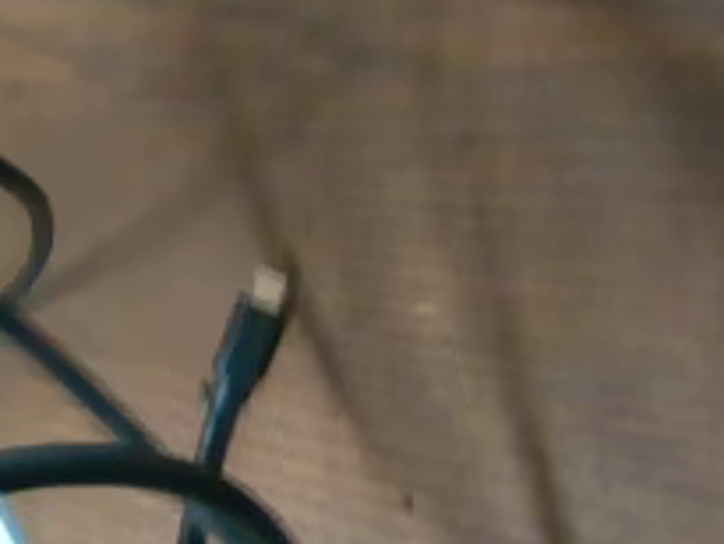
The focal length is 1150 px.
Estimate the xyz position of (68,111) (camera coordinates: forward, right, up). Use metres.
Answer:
(0.315, -0.082, 0.045)

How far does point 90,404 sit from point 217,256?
0.050 m

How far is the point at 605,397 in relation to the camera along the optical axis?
21.2 centimetres

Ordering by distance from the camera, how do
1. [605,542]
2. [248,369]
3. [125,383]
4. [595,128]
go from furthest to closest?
[125,383], [248,369], [595,128], [605,542]

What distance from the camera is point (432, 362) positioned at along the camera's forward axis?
0.232 meters

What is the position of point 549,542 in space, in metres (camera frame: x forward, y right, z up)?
(0.209, 0.032, -0.048)

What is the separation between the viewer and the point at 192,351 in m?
0.266

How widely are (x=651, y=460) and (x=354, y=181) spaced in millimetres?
87

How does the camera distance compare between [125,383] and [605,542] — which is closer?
[605,542]

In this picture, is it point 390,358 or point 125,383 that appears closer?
point 390,358

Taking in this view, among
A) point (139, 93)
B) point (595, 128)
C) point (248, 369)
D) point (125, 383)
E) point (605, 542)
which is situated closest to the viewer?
point (605, 542)

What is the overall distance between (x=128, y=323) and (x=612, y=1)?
0.128 meters

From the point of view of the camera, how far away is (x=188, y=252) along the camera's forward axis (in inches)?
10.85

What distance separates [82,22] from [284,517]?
0.161m

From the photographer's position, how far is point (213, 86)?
286 mm

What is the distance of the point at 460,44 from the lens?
0.825 feet

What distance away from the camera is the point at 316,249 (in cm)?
25.6

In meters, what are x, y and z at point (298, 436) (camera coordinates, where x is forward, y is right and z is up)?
(0.243, -0.014, -0.035)

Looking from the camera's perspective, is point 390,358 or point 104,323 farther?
point 104,323

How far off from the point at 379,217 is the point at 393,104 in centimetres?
2.5

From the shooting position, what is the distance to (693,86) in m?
0.222

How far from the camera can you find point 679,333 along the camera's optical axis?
209mm
